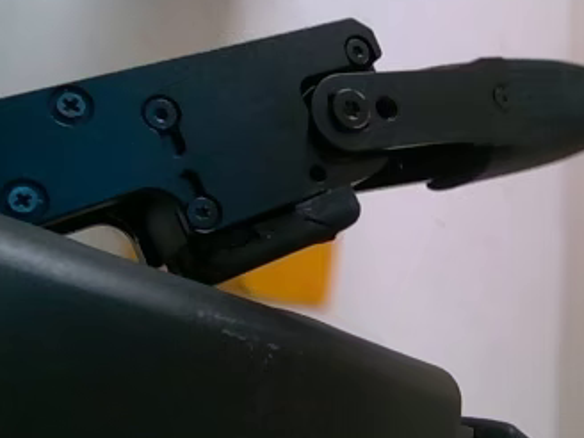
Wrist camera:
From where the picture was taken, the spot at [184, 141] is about 0.08 m away.
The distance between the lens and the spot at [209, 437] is 0.07 m.
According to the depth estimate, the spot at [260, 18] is 0.27 m from the camera.
